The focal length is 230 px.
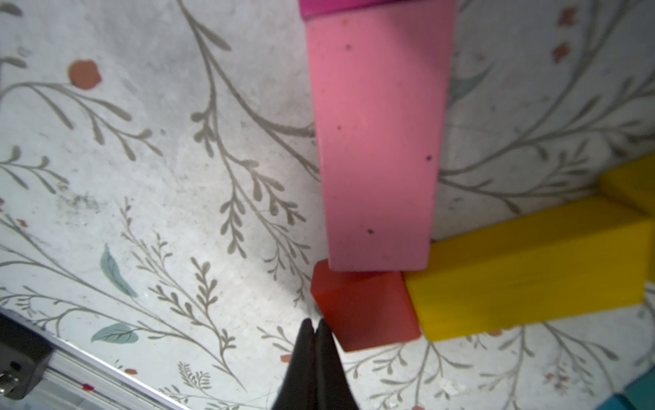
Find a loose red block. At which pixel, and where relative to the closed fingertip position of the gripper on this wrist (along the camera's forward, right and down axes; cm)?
(365, 308), offset (-2.2, 1.5, -1.9)

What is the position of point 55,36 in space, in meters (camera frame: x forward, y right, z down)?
(0.065, -0.074, -0.043)

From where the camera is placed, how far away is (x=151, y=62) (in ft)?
0.213

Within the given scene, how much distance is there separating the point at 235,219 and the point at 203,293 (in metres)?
0.043

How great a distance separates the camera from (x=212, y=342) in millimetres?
116

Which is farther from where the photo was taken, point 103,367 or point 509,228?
point 103,367

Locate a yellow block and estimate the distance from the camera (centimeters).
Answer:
(524, 277), 6.4 centimeters

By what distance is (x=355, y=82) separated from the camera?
0.048 meters

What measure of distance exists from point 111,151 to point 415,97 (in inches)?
3.76

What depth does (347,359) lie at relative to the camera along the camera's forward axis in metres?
0.110

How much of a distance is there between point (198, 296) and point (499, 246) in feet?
0.381

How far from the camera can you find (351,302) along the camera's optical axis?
0.073 metres

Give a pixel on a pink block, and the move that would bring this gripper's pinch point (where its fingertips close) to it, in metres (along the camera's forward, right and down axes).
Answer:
[379,142], offset (-0.043, 0.014, -0.063)

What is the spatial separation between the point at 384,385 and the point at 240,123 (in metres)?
0.131

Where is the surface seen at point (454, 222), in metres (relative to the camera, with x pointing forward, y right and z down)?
(0.075, 0.045, 0.007)

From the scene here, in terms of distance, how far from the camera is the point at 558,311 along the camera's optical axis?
0.068m

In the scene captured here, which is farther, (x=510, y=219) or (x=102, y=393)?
(x=102, y=393)

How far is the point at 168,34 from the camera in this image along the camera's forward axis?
62mm

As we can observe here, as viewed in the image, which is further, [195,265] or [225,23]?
[195,265]

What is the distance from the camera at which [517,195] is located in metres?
0.069
